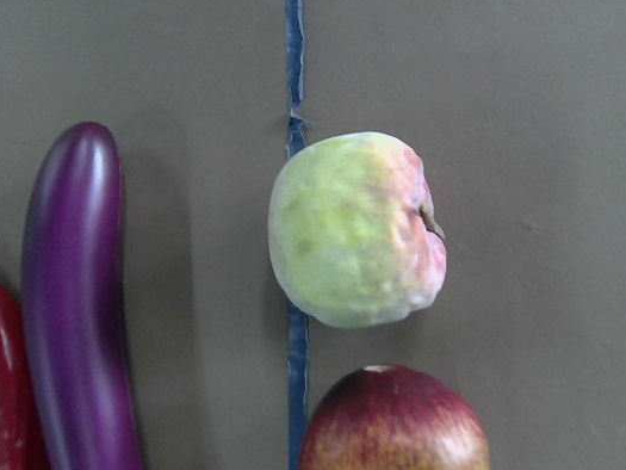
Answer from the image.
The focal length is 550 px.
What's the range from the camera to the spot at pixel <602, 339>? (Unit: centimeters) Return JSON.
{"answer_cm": 23.8}

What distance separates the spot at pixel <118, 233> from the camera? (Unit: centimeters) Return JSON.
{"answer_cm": 27.4}

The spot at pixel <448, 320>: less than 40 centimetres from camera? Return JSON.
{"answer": true}

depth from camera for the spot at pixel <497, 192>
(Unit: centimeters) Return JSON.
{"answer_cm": 24.9}

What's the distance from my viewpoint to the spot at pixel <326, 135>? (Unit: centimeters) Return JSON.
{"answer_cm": 26.7}

